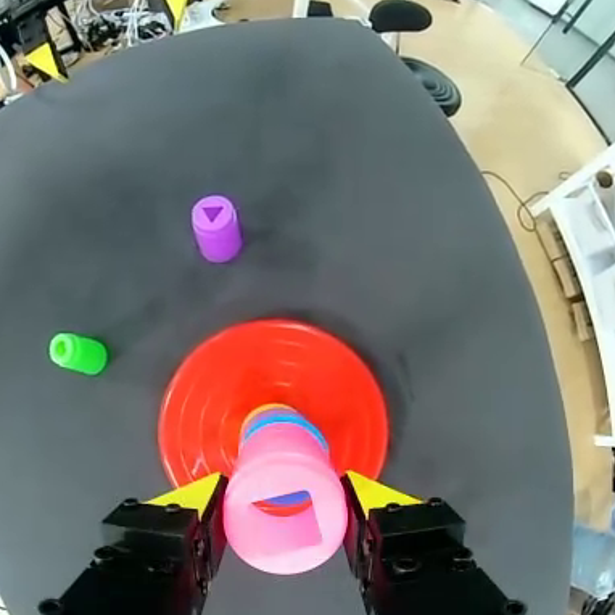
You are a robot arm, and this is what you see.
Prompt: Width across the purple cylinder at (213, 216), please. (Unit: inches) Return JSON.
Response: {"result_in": 1.2}

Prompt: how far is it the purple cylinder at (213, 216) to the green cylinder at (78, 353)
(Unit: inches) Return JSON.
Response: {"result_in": 5.4}

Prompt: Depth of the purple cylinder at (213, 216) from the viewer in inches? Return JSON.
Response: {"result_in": 8.8}

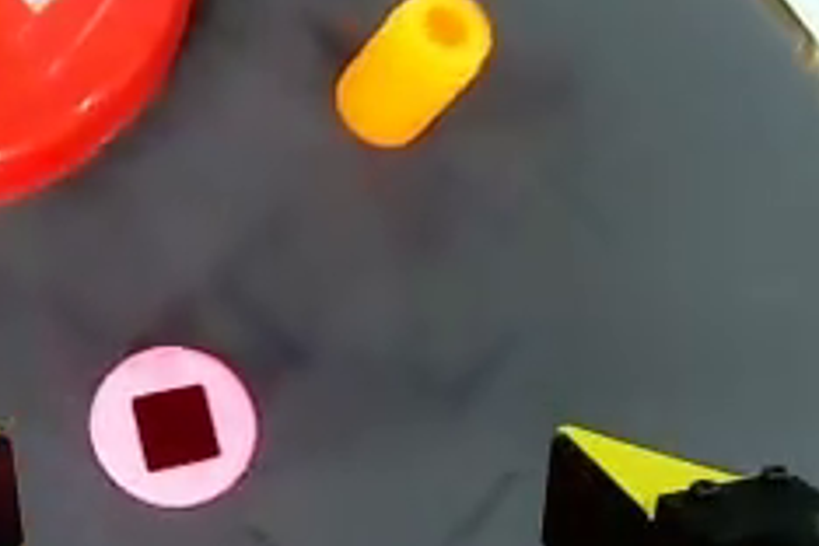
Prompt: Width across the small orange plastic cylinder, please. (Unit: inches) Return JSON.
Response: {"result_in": 1.1}

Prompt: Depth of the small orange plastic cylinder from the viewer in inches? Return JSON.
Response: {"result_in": 7.6}

